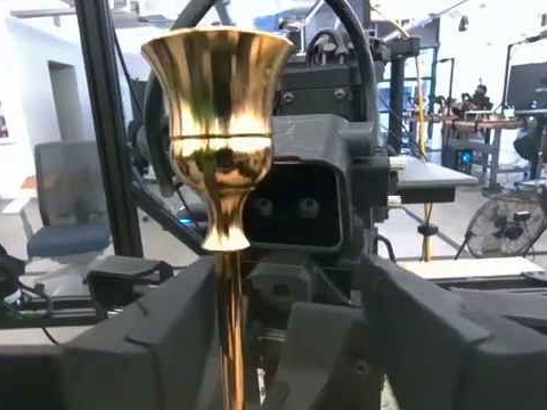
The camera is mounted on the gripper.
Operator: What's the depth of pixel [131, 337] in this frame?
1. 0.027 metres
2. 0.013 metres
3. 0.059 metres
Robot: 3
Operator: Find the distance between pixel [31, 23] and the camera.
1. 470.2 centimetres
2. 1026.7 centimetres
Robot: 1
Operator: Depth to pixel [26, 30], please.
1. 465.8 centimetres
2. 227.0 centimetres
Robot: 1
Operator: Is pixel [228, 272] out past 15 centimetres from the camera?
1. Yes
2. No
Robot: 2
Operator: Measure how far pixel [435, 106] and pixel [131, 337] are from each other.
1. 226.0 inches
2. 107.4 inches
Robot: 1
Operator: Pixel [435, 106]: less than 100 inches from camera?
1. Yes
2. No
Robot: 2
